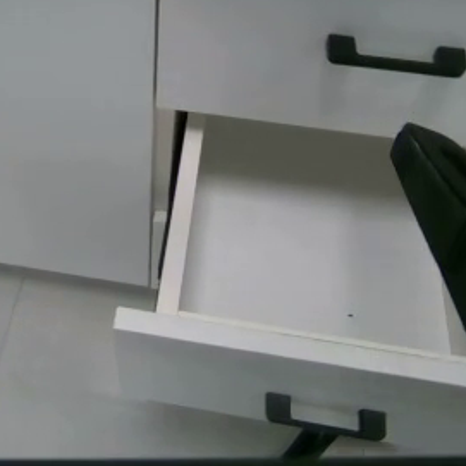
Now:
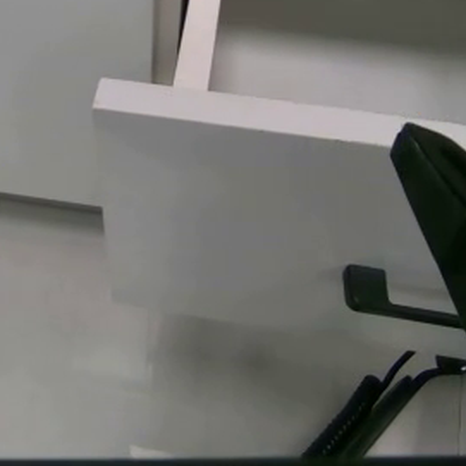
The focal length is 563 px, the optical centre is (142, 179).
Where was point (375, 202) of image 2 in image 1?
[273, 364]
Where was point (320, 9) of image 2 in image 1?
[274, 152]
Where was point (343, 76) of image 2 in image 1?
[286, 211]
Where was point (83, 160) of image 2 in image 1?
[95, 253]
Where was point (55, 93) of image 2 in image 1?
[77, 215]
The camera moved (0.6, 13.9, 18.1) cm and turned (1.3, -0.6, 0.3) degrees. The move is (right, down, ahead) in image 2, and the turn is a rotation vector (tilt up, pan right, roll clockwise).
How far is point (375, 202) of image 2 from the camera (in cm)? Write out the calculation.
In image 1: (273, 364)
Lens distortion: small
Without the rotation = (273, 364) rotated by (-1.3, 0.6, -0.3) degrees = (281, 378)
Shift in y = 378 - 202 = 176 px
Pixels from centre = 378 - 179 = 199 px
Depth = (focal length · move down - pixels from centre · move ahead) / shift = (563 · 13.9 - 199 · 18.1) / 176 = (7825.7 - 3601.9) / 176 = 4223.8 / 176 = 24.0 cm
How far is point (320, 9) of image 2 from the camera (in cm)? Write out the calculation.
In image 1: (274, 152)
Lens distortion: small
Without the rotation = (274, 152) rotated by (-1.3, 0.6, -0.3) degrees = (280, 164)
Shift in y = 164 - 9 = 155 px
Pixels from centre = 164 - 179 = -15 px
Depth = (focal length · move down - pixels from centre · move ahead) / shift = (563 · 13.9 - (-15) · 18.1) / 155 = (7825.7 - (-271.5)) / 155 = 8097.2 / 155 = 52.2 cm
